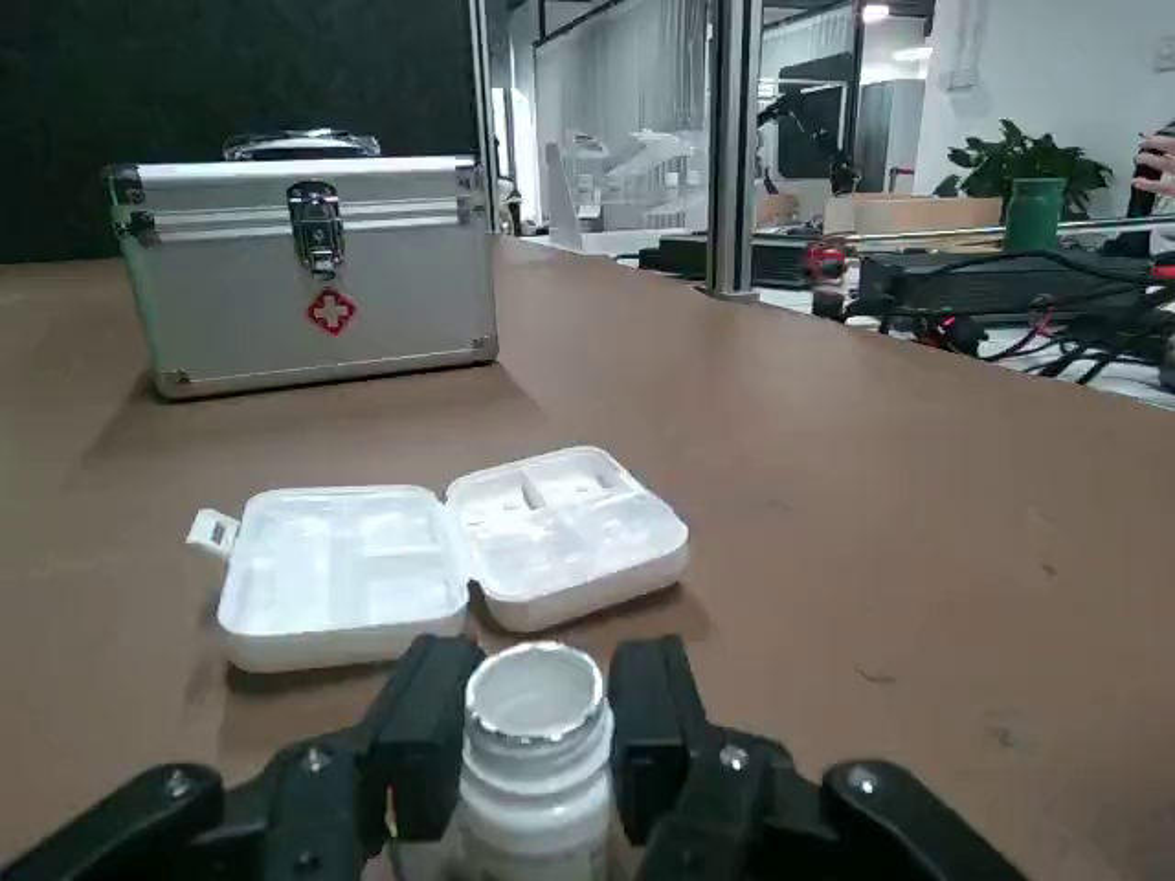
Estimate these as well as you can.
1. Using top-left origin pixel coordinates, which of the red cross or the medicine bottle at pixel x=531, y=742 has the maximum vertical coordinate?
the medicine bottle
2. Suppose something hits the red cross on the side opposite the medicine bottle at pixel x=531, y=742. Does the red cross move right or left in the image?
right
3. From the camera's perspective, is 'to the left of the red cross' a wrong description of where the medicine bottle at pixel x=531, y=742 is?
yes
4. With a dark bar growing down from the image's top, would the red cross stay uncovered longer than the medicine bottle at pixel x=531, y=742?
no
